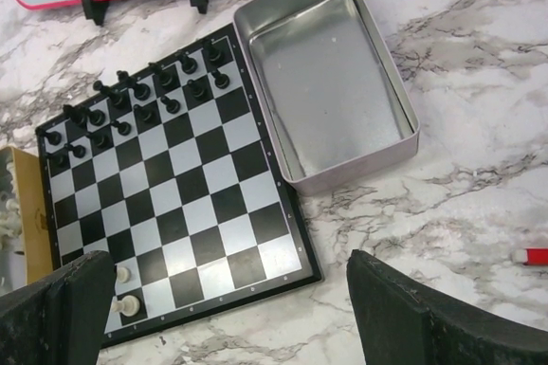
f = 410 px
the board at (174, 198) forward distance from tips along the gripper's pointing direction = 19 cm
the silver metal tray at (339, 116) depth value = 38 cm
the board at (174, 198) left-right relation to gripper = Left
the silver metal tray at (339, 116) lateral side vs the fingertips = Right
